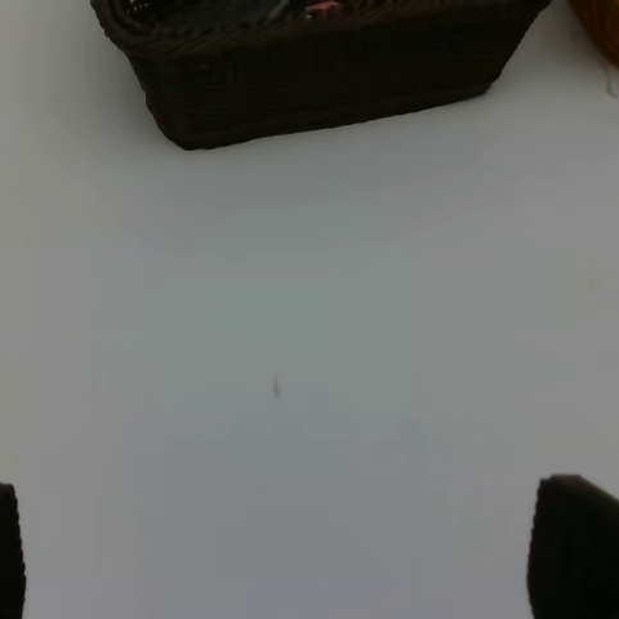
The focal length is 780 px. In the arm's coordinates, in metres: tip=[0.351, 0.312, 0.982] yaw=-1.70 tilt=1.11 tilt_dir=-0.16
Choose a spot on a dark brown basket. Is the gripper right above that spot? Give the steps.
Dark brown basket: pixel (324, 76)
Where the gripper would land: below the image
Gap right in the image ≈ 0.050 m
Gap up in the image ≈ 0.365 m
Image right, in the arm's axes = (cos(yaw), sin(yaw)) = (cos(-1.70), sin(-1.70)) = (-0.129, -0.992)
Image up, in the arm's axes = (-sin(yaw), cos(yaw)) = (0.992, -0.129)
Move = gap right × image right + gap up × image up = 0.050 × (-0.129, -0.992) + 0.365 × (0.992, -0.129) = (0.356, -0.097) m
Goal = tip + move = (0.351, 0.312) + (0.356, -0.097) = (0.707, 0.215) m
Distance to move = √(0.356² + (-0.097)²) = 0.369 m
Lined up (within 0.02 m)? 0.369 ≥ 0.02, so no
